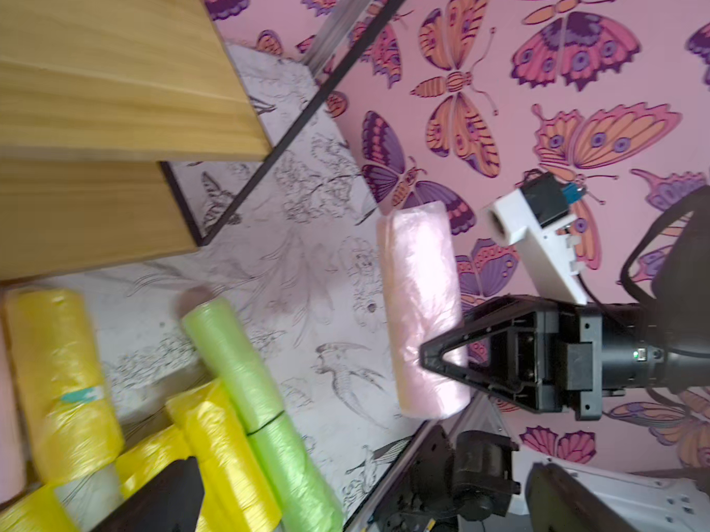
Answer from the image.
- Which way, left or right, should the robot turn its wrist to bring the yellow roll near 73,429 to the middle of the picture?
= left
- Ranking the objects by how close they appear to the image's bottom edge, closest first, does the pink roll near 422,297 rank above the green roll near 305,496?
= no
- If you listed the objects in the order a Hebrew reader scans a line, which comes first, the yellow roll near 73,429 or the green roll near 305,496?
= the green roll
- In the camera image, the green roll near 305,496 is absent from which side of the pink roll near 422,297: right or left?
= right
